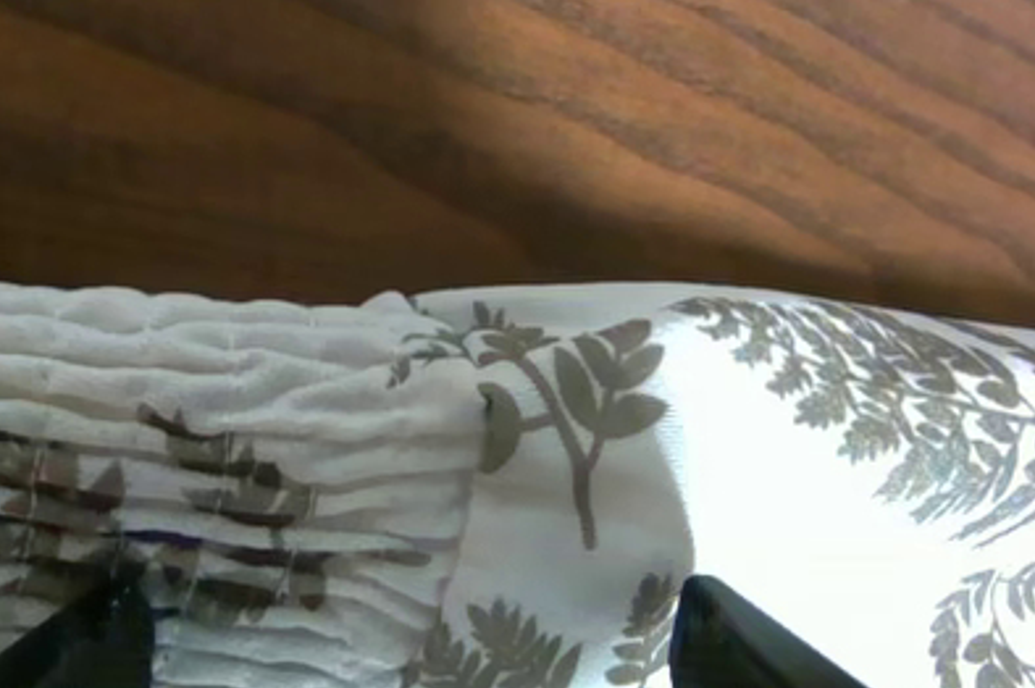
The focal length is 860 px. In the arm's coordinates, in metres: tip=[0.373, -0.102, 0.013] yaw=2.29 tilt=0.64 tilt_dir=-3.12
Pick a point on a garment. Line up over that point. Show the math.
Garment: pixel (421, 487)
Where the gripper would land: (383, 617)
Offset right in the image ≈ 0.003 m
Offset up in the image ≈ 0.014 m
Image right, in the arm's axes = (cos(yaw), sin(yaw)) = (cos(2.29), sin(2.29)) = (-0.659, 0.752)
Image up, in the arm's axes = (-sin(yaw), cos(yaw)) = (-0.752, -0.659)
Move = offset right × image right + offset up × image up = 0.003 × (-0.659, 0.752) + 0.014 × (-0.752, -0.659) = (-0.013, -0.007) m
Target = tip + move = (0.373, -0.102) + (-0.013, -0.007) = (0.360, -0.109) m
Length of the move = √((-0.013)² + (-0.007)²) = 0.015 m
Lined up before moving (within 0.02 m)? 0.015 < 0.02, so yes
